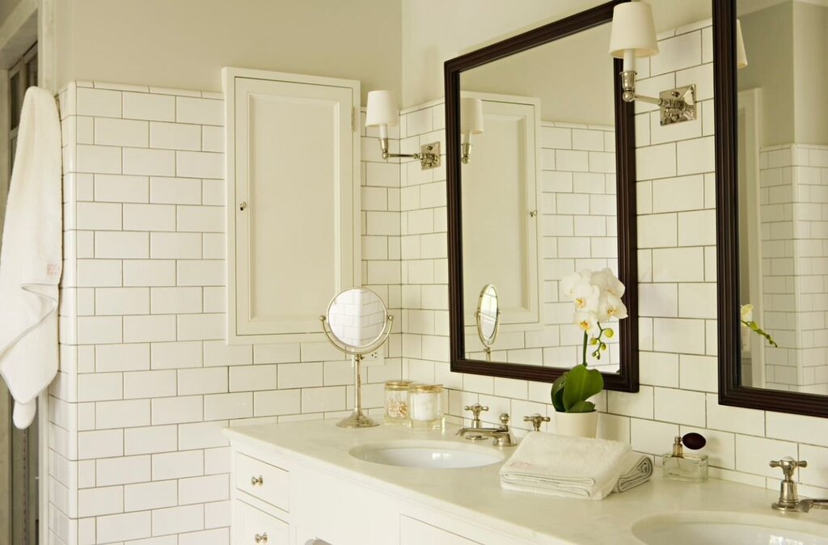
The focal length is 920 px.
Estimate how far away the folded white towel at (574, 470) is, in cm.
203.1
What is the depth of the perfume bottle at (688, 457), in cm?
212.1
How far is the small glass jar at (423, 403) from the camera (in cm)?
292.8
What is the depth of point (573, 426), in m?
2.312
